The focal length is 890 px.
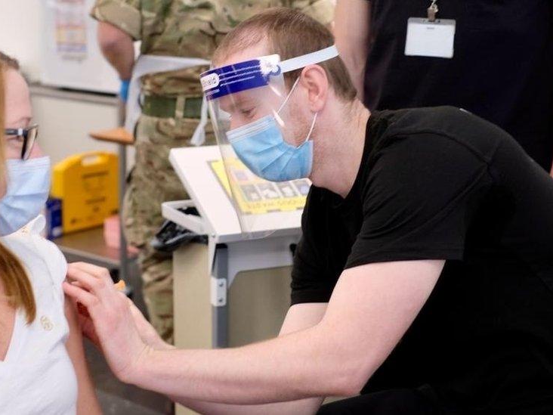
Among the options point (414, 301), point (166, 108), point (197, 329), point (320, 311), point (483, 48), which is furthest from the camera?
point (166, 108)

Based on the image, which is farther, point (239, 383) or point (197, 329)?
point (197, 329)

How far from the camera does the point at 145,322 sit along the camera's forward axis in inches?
59.6

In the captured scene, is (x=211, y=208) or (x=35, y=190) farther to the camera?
(x=211, y=208)

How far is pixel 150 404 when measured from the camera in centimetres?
299

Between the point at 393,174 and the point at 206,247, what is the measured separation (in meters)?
1.03

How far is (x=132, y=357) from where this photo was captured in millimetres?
1371

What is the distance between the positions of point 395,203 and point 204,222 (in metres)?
0.91

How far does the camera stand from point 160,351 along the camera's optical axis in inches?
54.7

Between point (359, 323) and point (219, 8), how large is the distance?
161 centimetres

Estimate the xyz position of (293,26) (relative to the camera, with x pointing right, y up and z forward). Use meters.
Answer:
(0.03, 0.30, 1.50)

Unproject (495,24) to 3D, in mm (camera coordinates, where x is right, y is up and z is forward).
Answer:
(492, 410, 2025)

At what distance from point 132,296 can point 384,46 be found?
2180mm

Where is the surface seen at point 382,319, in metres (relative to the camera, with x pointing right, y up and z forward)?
(0.15, -0.16, 1.31)

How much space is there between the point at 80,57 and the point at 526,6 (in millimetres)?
3447

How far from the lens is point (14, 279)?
1.39 metres

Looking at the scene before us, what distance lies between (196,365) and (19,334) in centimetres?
27

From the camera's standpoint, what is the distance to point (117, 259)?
14.4 ft

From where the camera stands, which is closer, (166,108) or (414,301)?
(414,301)

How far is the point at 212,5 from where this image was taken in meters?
2.68

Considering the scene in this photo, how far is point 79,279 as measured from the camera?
1409 mm

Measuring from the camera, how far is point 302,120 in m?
1.48

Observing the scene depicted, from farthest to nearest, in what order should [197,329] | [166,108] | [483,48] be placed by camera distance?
[166,108], [197,329], [483,48]
